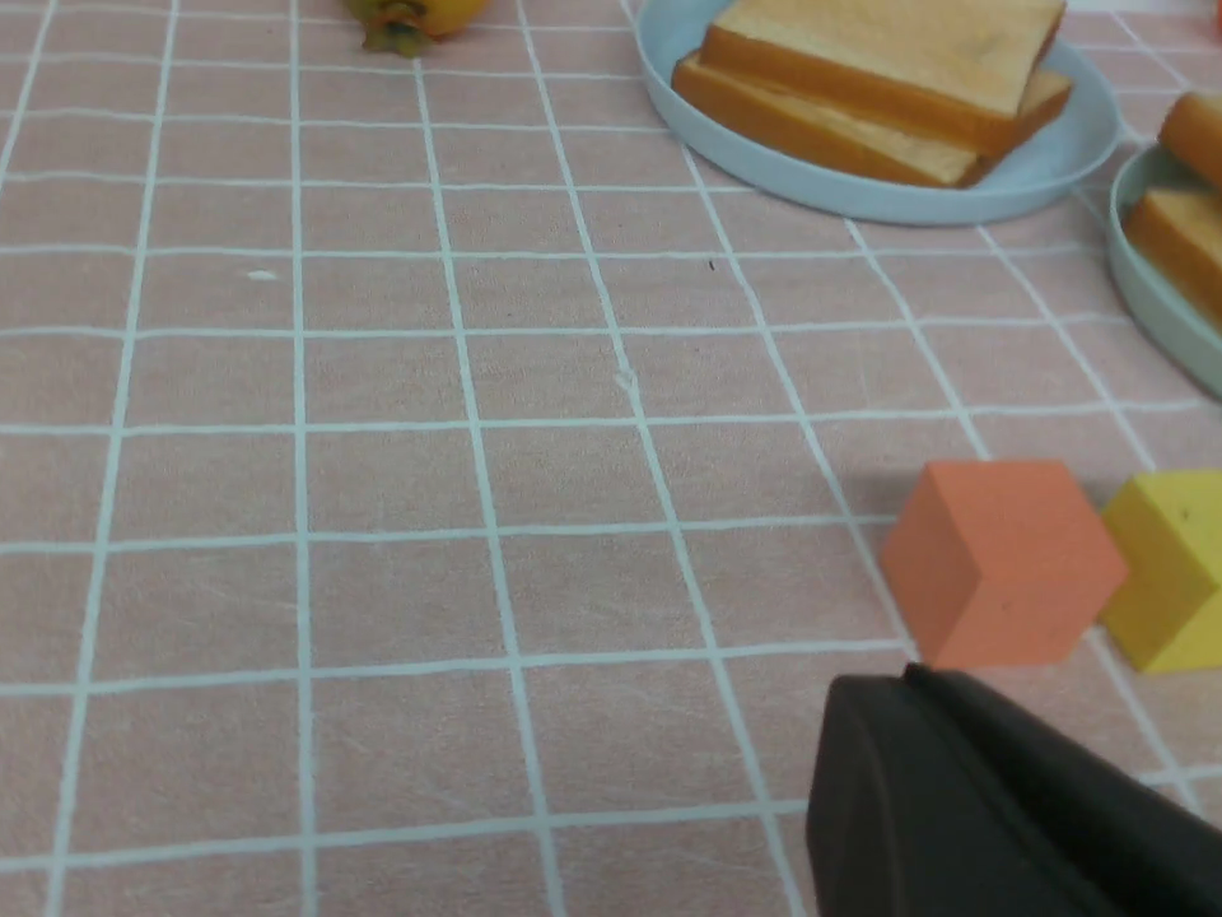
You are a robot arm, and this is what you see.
Q1. what is distance of the orange block seen at [1003, 568] to the camera
Report lengths in millimetres.
A1. Somewhere near 252 mm.

Q2. What does the orange block seen at [1003, 568] measure across, in millimetres?
A2. That'd be about 54 mm.

